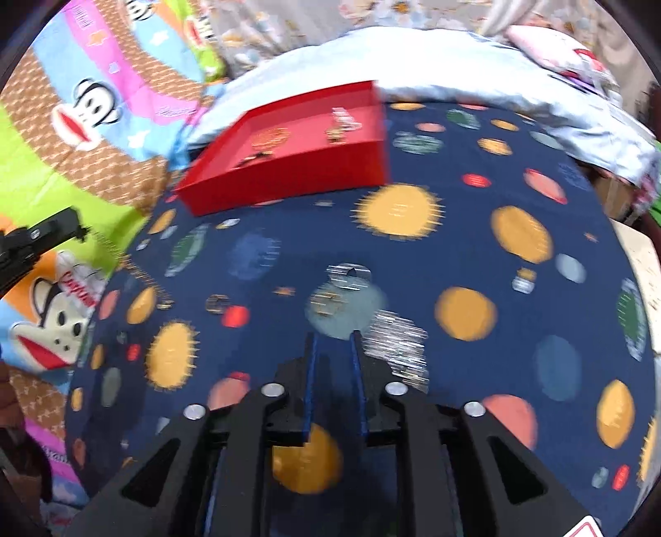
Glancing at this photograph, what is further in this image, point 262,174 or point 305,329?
point 262,174

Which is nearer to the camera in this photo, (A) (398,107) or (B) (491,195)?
(B) (491,195)

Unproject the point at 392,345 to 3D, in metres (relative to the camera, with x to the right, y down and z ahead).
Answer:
(0.037, 0.041, 0.149)

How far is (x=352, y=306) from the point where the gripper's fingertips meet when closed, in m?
0.046

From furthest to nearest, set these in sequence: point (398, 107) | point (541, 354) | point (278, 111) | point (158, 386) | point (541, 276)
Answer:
point (278, 111) > point (398, 107) > point (158, 386) > point (541, 276) > point (541, 354)

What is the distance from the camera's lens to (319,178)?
0.229m

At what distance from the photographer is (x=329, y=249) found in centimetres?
20.2

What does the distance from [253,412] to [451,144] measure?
311mm

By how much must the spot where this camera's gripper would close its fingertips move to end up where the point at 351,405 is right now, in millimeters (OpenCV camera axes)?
(10, 37, 6)

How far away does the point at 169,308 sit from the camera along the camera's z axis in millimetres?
218

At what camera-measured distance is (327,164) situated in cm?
21.3

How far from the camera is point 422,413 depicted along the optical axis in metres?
0.064

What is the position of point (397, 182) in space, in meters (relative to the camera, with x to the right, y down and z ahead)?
(0.062, -0.091, 0.226)

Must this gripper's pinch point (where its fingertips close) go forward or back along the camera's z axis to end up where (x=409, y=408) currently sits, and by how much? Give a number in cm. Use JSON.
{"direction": "back", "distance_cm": 6.3}

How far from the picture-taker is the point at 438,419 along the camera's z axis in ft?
0.209

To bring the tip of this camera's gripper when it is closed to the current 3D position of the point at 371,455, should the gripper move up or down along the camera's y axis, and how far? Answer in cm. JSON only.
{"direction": "down", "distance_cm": 6.1}

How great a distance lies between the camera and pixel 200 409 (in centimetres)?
6.3

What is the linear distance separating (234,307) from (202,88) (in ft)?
2.528

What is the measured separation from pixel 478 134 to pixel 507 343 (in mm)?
268

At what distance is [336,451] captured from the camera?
12.2 cm

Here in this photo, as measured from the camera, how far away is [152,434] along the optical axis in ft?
0.481

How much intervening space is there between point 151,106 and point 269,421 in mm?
781

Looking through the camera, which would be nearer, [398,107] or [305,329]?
[305,329]

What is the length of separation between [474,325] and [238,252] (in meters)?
0.205

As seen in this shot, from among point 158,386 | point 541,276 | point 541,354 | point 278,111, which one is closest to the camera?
point 541,354

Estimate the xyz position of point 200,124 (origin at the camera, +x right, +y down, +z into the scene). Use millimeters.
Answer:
(-312, -365, 468)

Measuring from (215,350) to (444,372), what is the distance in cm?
16.2
